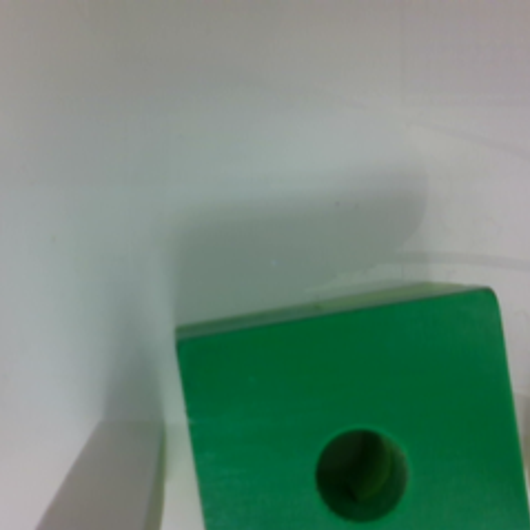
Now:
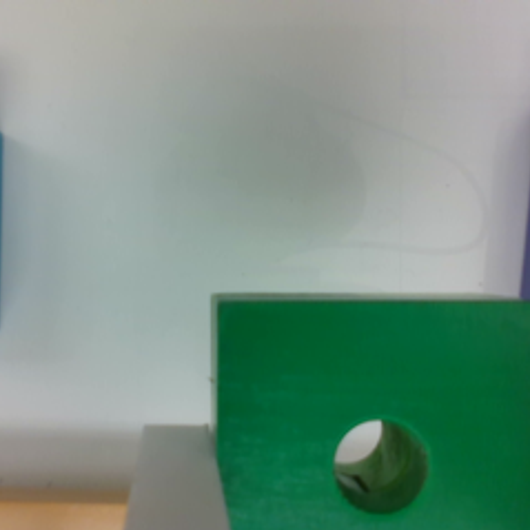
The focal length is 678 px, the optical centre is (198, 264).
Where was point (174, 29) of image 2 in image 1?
out of view
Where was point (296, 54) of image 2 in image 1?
out of view
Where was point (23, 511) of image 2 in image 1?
out of view
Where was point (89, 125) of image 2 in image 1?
[20, 90]
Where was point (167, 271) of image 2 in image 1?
[141, 315]
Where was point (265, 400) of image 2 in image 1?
moved
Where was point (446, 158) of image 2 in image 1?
out of view
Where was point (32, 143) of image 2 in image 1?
out of view
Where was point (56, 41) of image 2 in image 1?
out of view
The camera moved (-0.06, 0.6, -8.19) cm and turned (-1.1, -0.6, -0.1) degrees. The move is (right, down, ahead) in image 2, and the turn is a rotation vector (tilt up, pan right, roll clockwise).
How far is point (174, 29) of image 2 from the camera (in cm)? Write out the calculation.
In image 1: out of view, so can't triangulate
Depth by eye ≈ 23.2 cm
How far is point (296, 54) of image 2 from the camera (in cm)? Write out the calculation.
In image 1: out of view, so can't triangulate
Depth by eye ≈ 23.3 cm
